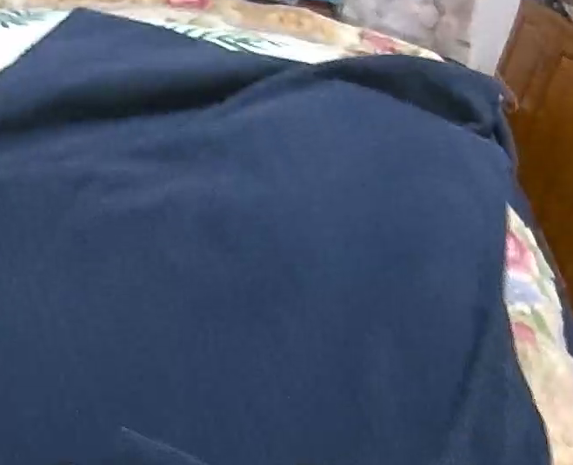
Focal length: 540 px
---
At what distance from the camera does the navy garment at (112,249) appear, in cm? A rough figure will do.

16 cm

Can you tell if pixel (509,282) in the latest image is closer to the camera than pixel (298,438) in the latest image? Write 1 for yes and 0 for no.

0

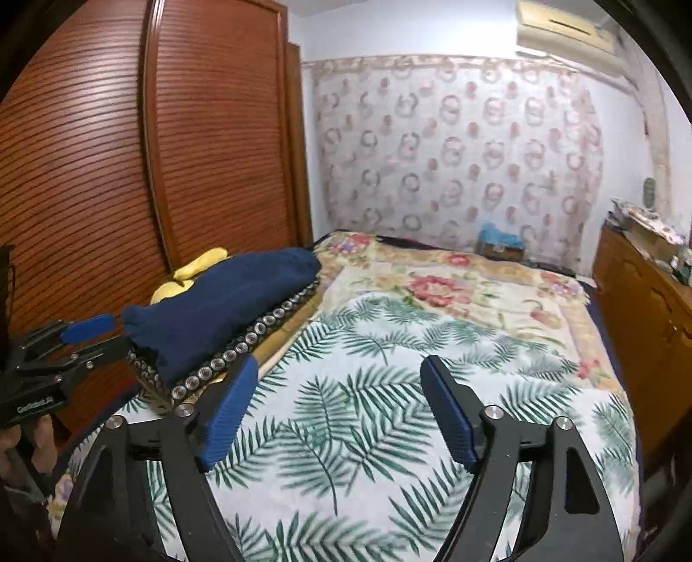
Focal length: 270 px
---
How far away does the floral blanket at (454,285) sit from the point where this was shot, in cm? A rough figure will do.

105 cm

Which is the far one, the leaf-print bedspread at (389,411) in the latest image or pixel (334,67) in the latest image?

pixel (334,67) in the latest image

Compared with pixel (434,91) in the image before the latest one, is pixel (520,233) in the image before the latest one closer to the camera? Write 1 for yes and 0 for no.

0

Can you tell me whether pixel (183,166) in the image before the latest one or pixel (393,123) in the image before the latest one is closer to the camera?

pixel (183,166) in the image before the latest one

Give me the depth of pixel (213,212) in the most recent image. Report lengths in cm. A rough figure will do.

88 cm

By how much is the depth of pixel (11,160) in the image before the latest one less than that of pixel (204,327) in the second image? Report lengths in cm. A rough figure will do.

13 cm

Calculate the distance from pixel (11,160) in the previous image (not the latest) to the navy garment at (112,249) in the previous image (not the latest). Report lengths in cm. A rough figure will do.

7 cm

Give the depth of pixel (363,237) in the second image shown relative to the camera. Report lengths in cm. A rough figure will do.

145 cm

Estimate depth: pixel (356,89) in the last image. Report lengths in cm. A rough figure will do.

165 cm

